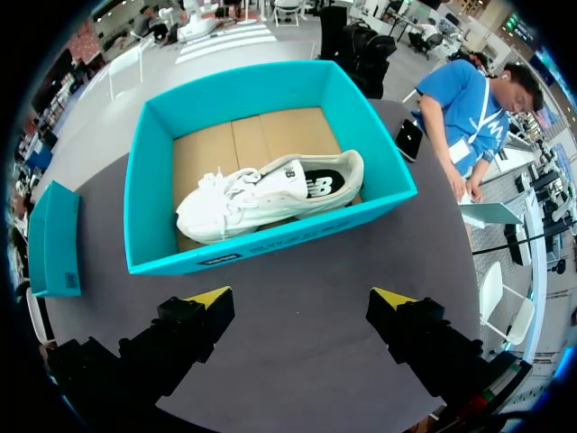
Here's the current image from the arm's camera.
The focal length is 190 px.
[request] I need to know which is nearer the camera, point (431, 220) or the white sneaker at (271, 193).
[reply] The white sneaker at (271, 193).
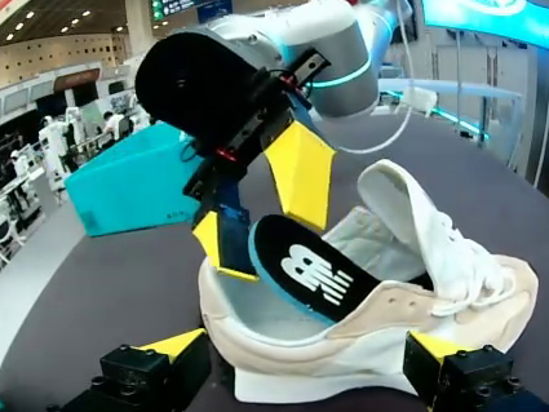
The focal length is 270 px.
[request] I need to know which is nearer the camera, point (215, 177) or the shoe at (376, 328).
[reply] The shoe at (376, 328).
